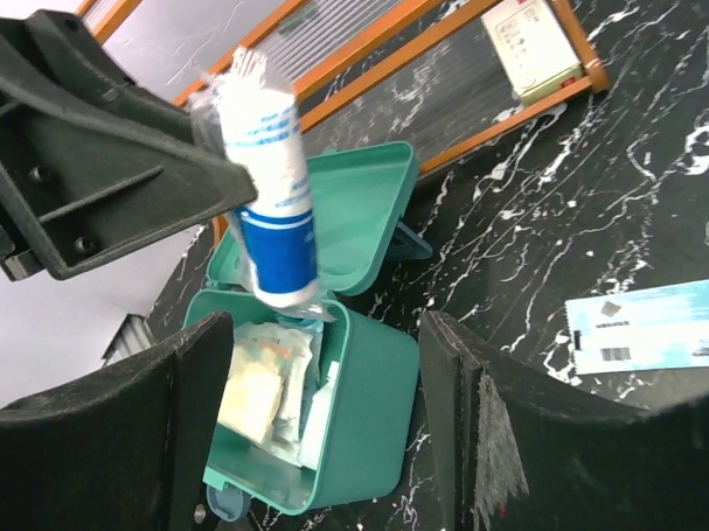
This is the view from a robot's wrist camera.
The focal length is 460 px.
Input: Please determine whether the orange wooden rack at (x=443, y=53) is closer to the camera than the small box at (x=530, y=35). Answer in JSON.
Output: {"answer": false}
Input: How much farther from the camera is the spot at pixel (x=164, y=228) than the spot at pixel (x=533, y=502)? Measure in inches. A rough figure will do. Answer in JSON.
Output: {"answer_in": 4}
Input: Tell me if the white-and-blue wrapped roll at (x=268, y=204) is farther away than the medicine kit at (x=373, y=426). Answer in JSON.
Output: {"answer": false}
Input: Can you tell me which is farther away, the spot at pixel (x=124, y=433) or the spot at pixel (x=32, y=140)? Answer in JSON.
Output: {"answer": "spot at pixel (x=32, y=140)"}
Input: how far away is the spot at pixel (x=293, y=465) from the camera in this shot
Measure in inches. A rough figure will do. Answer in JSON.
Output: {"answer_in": 17}
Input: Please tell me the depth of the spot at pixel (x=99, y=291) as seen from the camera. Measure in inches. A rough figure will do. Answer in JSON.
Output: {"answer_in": 28}
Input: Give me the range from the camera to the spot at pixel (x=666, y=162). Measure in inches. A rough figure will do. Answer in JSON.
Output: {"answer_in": 14}
